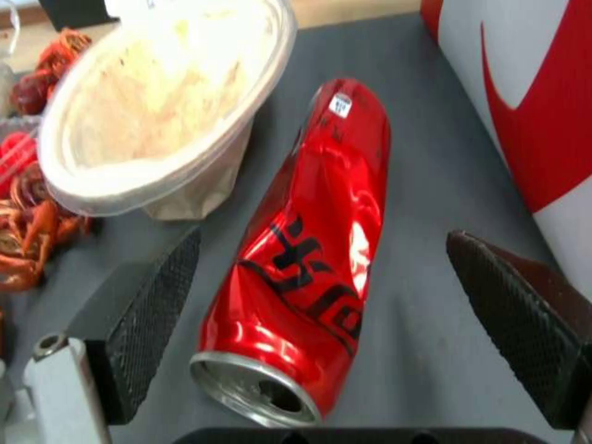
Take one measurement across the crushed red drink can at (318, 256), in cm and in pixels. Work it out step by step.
Real size ≈ 5.8 cm
Endpoints: (249, 225), (368, 279)
Size in pixels = √((368 - 249)² + (279 - 225)²) = 131 px
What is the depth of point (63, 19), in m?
0.502
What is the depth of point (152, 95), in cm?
23.6
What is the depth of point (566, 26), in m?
0.134
